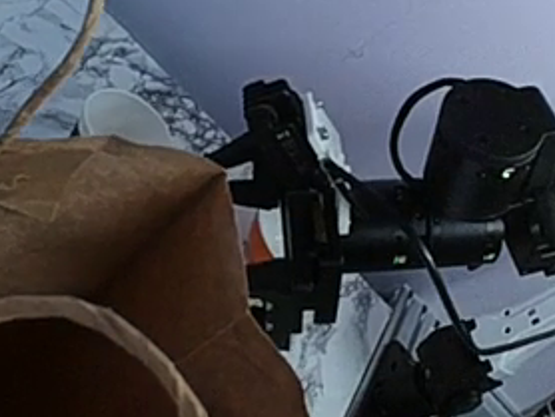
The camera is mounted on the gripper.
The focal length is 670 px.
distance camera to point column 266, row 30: 33.3 inches
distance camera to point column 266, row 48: 33.8 inches
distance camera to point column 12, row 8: 28.2 inches
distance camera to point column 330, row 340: 29.4 inches
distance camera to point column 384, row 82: 32.2 inches
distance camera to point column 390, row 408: 27.9 inches
